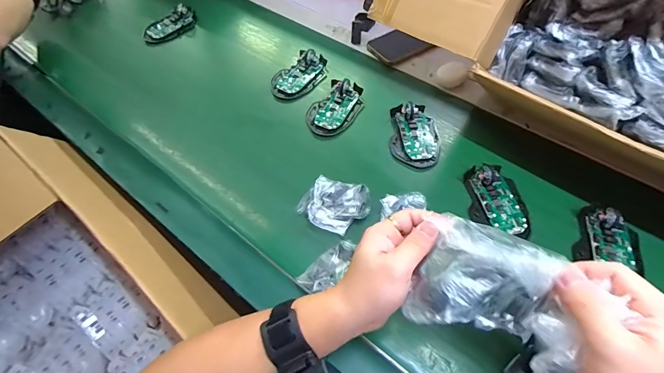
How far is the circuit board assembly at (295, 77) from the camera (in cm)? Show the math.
Endpoints: (276, 98), (322, 54)
Real size ≈ 11.1 cm
Apparent size = √((322 − 276)² + (98 − 54)²) = 64 px
Focal length ≈ 350 px
Depth = focal length × real size / apparent size = 350 × 11.1 / 64 = 60.7 cm
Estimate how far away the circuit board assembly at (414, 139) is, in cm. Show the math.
Endpoints: (413, 102), (413, 167)
Real size ≈ 9.9 cm
Apparent size = 167 − 102 = 65 px
Depth = focal length × real size / apparent size = 350 × 9.9 / 65 = 53.3 cm
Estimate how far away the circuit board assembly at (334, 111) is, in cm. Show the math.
Endpoints: (356, 83), (314, 134)
Real size ≈ 10.7 cm
Apparent size = √((356 − 314)² + (134 − 83)²) = 66 px
Depth = focal length × real size / apparent size = 350 × 10.7 / 66 = 56.7 cm
